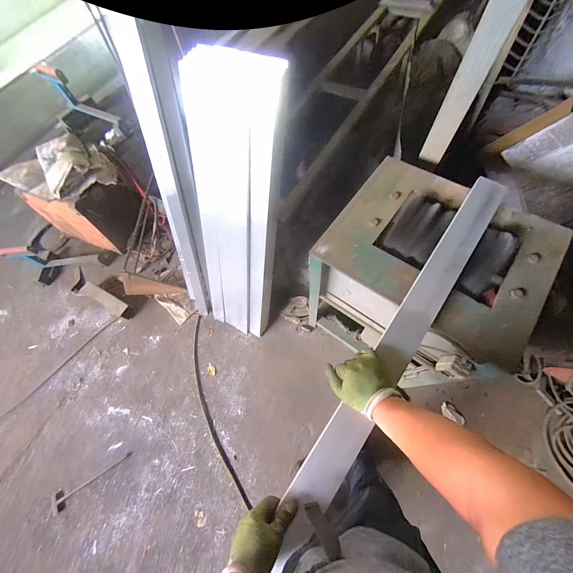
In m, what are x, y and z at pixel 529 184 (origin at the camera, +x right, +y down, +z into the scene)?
(1.178, -0.494, 1.201)

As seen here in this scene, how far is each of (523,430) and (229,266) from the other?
1561 mm

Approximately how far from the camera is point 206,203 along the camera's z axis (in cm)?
100.1

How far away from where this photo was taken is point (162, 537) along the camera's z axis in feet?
3.666

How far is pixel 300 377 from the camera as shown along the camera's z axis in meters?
1.347

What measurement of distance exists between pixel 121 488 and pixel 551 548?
5.302 ft

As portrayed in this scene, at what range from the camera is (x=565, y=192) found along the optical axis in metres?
1.133

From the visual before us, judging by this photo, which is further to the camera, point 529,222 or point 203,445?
point 203,445

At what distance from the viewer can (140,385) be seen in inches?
54.06

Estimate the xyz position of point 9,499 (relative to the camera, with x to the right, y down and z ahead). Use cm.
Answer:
(-133.0, 102.6, 118.9)

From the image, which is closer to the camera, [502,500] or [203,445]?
[502,500]

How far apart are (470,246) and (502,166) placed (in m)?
0.896

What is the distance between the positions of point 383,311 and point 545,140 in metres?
1.179

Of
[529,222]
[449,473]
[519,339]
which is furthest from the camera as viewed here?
[529,222]

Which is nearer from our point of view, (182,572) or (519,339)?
(519,339)

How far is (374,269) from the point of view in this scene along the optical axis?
0.727m

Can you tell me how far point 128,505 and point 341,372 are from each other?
134.8 centimetres

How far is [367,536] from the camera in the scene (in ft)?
1.567

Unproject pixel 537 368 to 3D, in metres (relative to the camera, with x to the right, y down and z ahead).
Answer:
(1.244, 0.406, 1.225)

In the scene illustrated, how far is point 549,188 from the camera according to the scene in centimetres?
115.6

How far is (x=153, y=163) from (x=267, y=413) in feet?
4.117

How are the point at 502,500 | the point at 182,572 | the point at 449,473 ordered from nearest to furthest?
the point at 502,500 → the point at 449,473 → the point at 182,572

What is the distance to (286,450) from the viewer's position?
1222 millimetres
